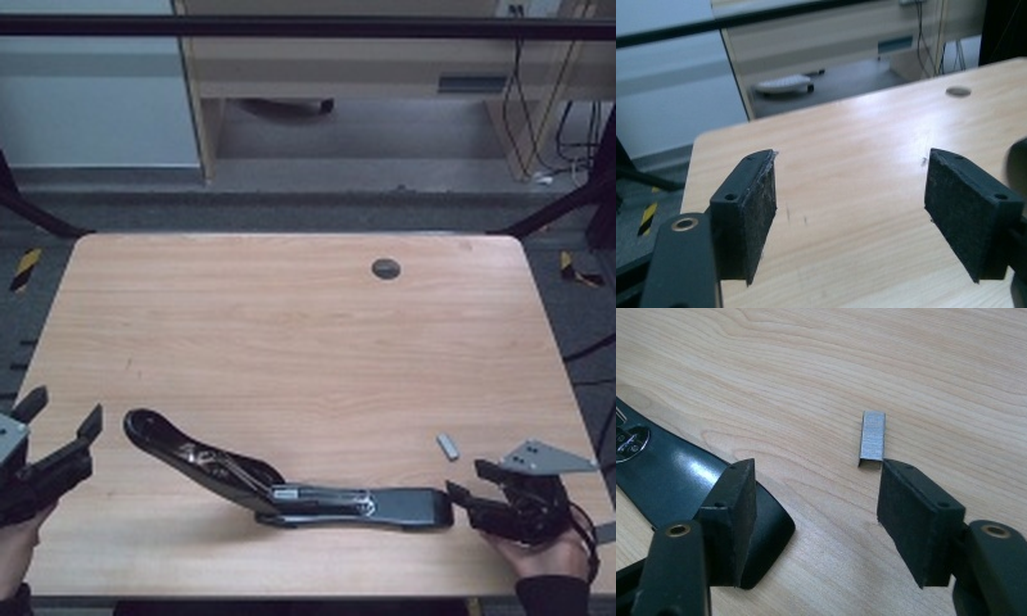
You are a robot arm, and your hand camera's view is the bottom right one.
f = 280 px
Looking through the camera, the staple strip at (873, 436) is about 15.7cm away.
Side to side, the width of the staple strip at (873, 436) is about 1.3cm.
